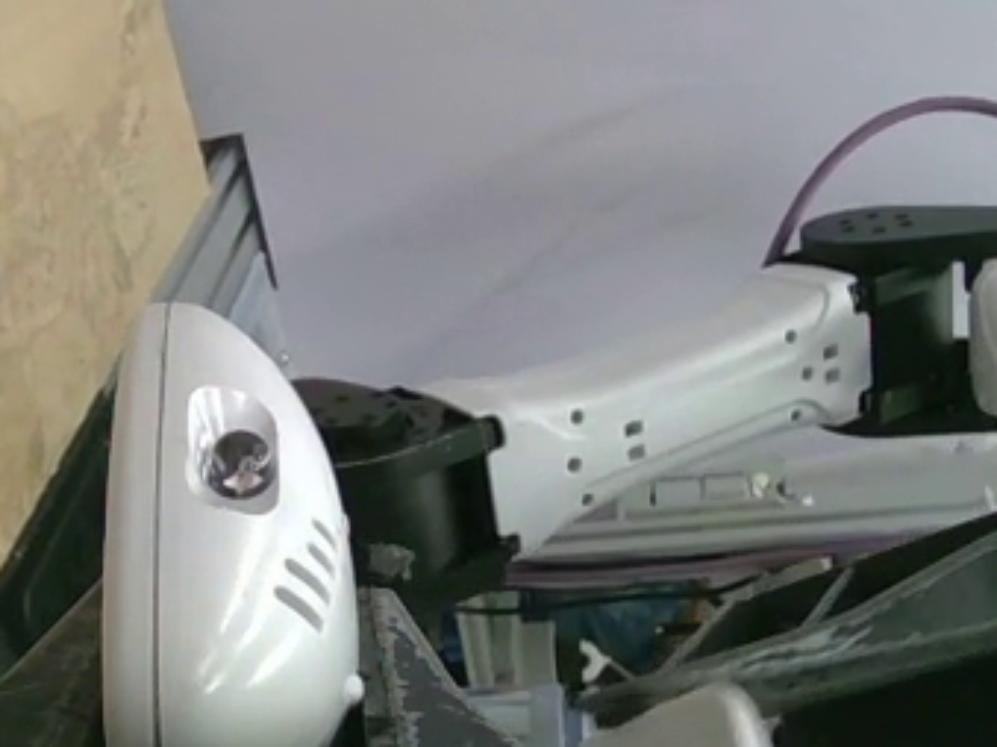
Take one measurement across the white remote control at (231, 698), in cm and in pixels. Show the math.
Physical size ≈ 2.1 cm
Opposite edges: (103, 701), (362, 695)
Size in the image = √((362 − 103)² + (701 − 695)²) = 259 px
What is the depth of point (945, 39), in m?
0.673
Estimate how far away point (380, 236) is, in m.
0.766
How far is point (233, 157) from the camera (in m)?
0.739
